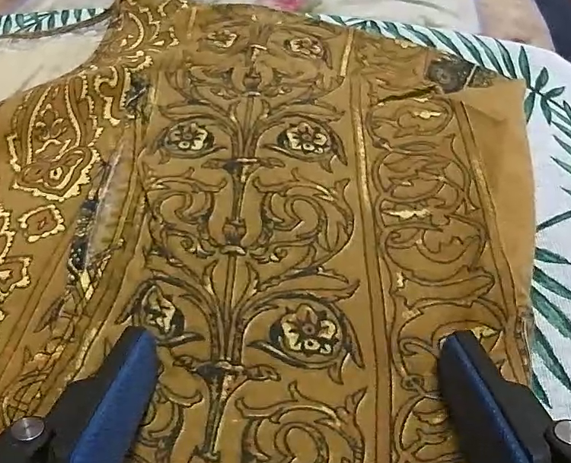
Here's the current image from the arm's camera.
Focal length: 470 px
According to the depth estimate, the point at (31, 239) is 0.137 metres from the camera.
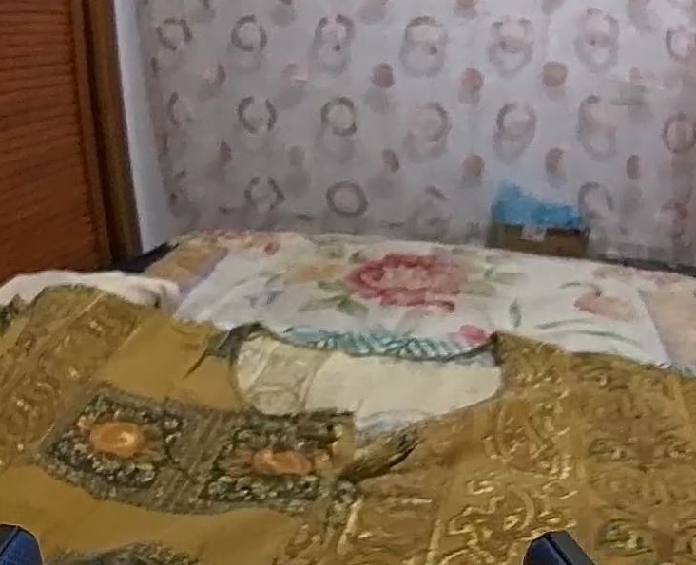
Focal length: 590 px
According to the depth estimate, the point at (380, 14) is 1.920 metres from the camera.
